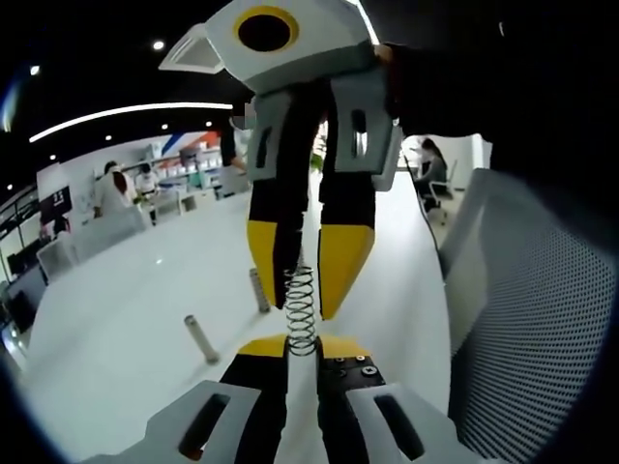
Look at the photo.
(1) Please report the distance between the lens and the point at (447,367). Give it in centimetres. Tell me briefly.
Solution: Along the camera's viewing axis, the point at (447,367) is 12.5 cm out.
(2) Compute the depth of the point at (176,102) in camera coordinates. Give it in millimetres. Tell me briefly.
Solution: The point at (176,102) is at a depth of 2723 mm.
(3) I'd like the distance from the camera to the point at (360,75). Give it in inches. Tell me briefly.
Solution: The camera sees the point at (360,75) at a depth of 3.2 in.
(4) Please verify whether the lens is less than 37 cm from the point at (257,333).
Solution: Yep
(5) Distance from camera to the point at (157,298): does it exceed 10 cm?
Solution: Yep
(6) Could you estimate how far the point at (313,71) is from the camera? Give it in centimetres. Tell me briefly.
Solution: In camera coordinates, the point at (313,71) has a depth of 8.4 cm.
